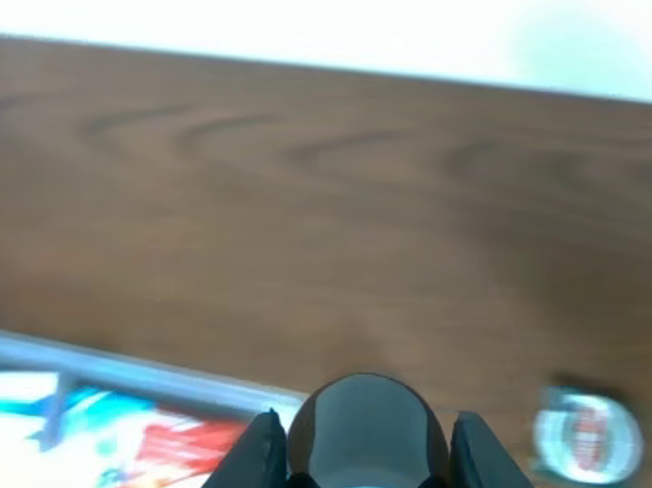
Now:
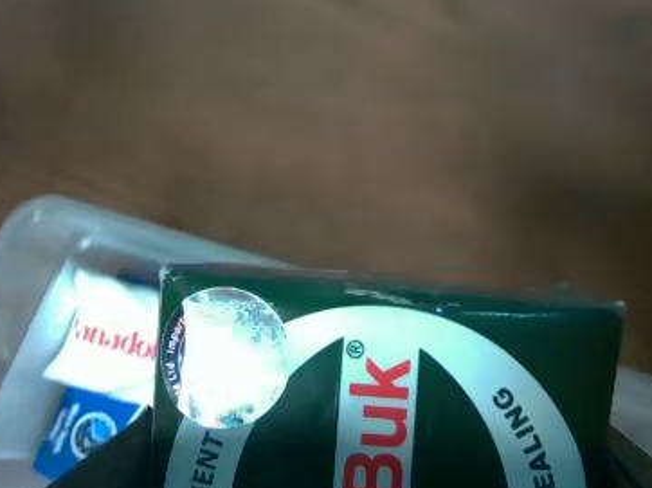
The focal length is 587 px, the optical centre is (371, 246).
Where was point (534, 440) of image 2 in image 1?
moved
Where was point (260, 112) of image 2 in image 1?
[57, 233]
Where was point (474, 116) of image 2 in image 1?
[204, 222]
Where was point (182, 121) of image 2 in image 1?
[2, 244]
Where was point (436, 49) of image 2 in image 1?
[181, 178]
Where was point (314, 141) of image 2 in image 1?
[94, 250]
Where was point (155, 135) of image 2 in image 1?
out of view
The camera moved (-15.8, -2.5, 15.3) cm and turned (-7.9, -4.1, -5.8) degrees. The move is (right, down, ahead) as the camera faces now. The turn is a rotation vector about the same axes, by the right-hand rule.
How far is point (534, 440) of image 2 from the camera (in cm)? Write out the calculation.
In image 1: it moved, so can't triangulate
Estimated depth ≈ 7.4 cm
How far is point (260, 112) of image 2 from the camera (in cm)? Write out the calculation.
In image 1: (57, 233)
Lens distortion: small
Corrected for the turn = (57, 233) rotated by (7.9, 4.1, 5.8) degrees = (111, 124)
Disparity in x = 111 - 260 = -149 px
Pixels from centre = 111 - 371 = -260 px
Depth = (focal length · move right - pixels from centre · move ahead) / disparity = (587 · (-15.8) - (-260) · 15.3) / (-149) = (-9274.6 - (-3978)) / (-149) = -5296.6 / (-149) = 35.5 cm
